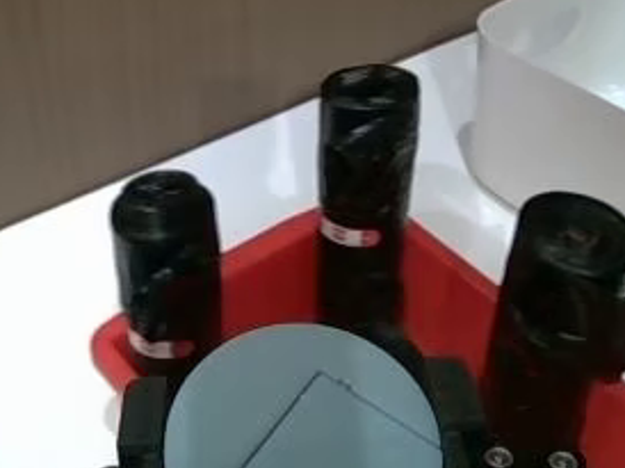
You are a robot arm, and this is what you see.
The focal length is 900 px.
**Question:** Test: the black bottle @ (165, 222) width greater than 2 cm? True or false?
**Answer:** True.

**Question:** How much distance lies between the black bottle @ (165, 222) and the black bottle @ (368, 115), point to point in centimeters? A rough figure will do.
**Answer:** 11

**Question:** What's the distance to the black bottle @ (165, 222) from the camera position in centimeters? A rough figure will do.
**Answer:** 35

